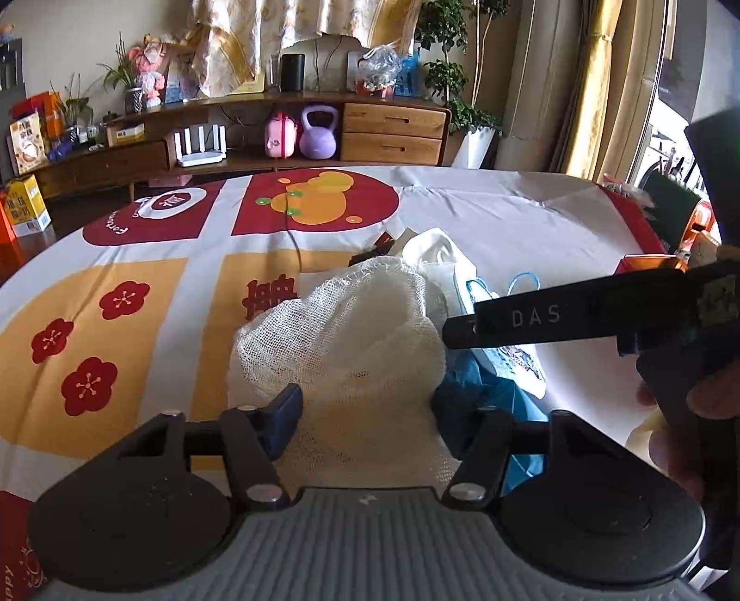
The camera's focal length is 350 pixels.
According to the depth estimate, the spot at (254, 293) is 0.27 m from the camera.
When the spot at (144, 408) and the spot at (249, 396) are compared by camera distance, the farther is the spot at (144, 408).
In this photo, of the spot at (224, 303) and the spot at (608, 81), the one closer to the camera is the spot at (224, 303).
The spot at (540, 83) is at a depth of 1.27 m.
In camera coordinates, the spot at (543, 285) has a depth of 0.33 m.
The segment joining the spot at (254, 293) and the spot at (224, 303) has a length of 0.03 m.
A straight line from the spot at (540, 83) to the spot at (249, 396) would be 1.82 m long.
